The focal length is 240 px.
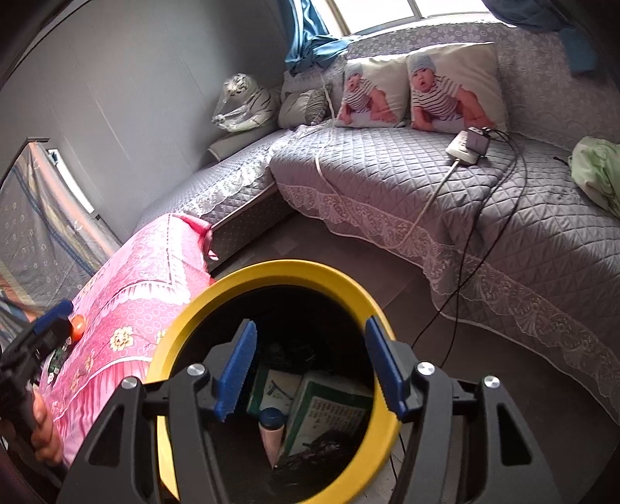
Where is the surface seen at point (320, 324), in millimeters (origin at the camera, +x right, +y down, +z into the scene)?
(11, 66, 250)

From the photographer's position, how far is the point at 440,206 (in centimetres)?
41.7

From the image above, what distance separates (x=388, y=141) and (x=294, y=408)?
0.788 m

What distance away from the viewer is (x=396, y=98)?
0.766 meters

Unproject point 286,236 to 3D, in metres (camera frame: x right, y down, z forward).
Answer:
(-0.132, -0.149, 1.304)

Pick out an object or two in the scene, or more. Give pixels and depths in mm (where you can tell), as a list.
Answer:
- power strip (467, 147): 450 mm
- blue cap (271, 427): 249 mm
- wrapped toy tiger (244, 103): 1514 mm
- patterned packet (58, 357)
- green-and-white carton (326, 411): 231 mm
- grey quilted sofa (388, 175): 530 mm

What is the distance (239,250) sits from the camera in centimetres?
137.4

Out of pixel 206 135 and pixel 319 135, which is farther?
pixel 206 135

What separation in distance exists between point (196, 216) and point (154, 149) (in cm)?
112.8

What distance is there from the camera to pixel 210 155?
5.890 feet

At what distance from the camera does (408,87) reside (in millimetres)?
733

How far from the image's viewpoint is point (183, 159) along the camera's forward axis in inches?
66.71

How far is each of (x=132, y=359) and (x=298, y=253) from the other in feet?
3.161

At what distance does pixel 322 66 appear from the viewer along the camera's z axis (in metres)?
1.166

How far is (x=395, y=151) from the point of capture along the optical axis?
611mm

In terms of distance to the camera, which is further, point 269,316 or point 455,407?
point 269,316

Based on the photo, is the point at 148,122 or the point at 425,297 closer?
the point at 425,297

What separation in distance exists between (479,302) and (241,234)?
44.91 inches
